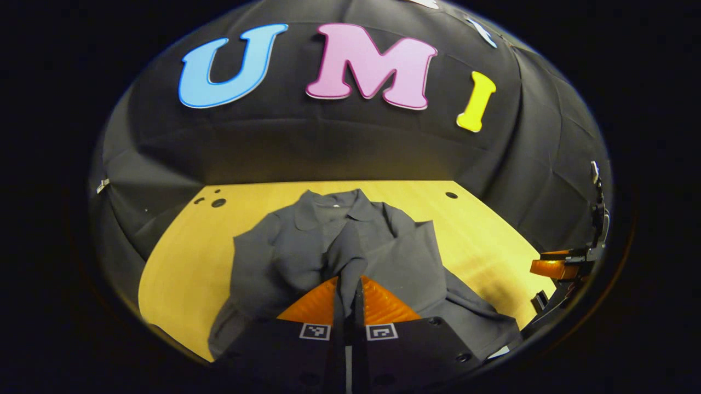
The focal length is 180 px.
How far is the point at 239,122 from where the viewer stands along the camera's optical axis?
38.1 centimetres

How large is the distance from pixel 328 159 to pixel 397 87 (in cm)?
34.0

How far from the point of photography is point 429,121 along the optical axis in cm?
48.2

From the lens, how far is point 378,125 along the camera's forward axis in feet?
1.563

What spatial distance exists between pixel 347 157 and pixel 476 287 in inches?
22.19

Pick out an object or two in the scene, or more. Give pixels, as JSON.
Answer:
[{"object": "grey long-sleeved shirt", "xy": [285, 257]}, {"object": "yellow table", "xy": [181, 257]}]

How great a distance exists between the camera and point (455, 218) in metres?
0.490

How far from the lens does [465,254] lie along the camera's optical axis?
1.186ft

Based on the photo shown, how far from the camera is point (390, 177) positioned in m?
0.654

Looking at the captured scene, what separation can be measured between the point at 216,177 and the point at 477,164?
3.665 feet

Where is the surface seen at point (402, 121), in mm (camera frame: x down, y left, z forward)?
(-278, -162, 476)

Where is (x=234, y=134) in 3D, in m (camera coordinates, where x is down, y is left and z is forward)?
(-0.224, 0.347, 0.407)

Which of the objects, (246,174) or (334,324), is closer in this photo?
(334,324)

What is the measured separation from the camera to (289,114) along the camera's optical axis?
40.8 cm

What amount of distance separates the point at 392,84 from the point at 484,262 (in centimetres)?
60.4

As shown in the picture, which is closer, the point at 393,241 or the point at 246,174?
the point at 393,241

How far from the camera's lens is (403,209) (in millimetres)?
513
